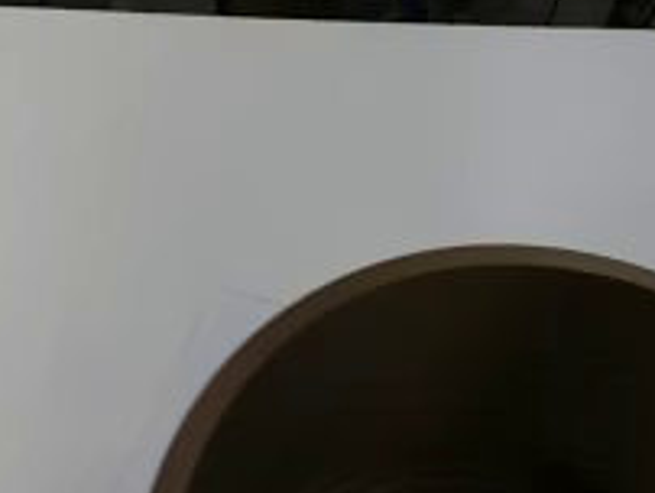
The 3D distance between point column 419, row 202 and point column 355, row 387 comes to 265 millimeters.
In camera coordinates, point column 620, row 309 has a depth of 251 millimeters.
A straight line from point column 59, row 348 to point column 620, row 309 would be 265 millimeters long.
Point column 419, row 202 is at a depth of 517 millimeters.
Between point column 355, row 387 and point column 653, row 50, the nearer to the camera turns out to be point column 355, row 387.
